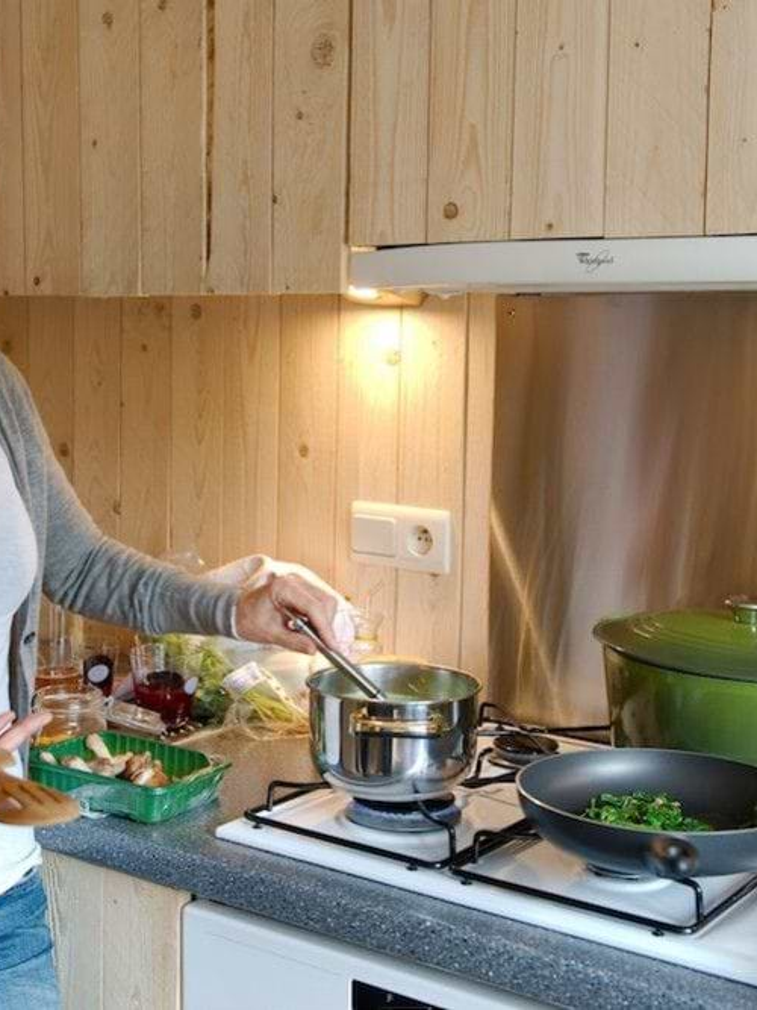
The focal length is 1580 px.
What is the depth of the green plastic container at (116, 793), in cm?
177.4
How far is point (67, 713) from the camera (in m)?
2.059
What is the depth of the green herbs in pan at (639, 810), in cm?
148.2
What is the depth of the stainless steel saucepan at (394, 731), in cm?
161.1
